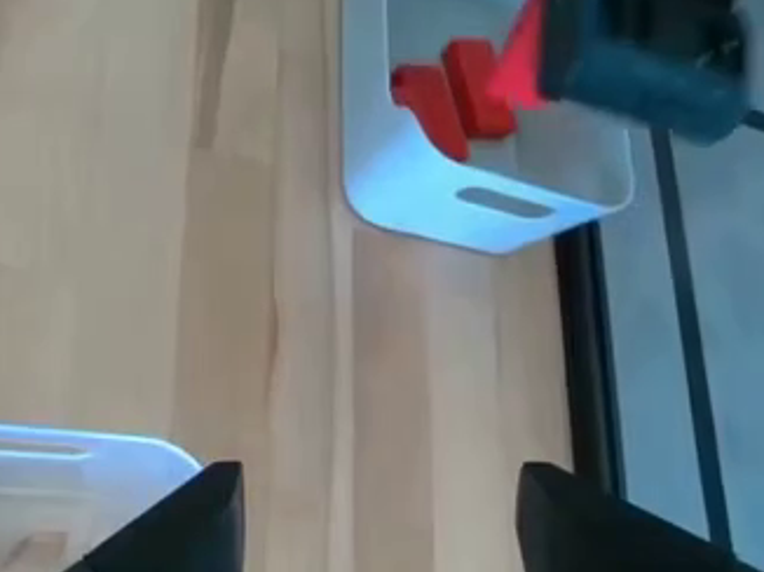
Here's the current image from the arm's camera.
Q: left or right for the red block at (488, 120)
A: right
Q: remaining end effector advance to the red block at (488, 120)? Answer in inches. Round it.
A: 15 inches
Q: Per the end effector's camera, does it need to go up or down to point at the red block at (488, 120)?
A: up
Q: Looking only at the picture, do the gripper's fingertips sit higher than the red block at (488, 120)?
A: no
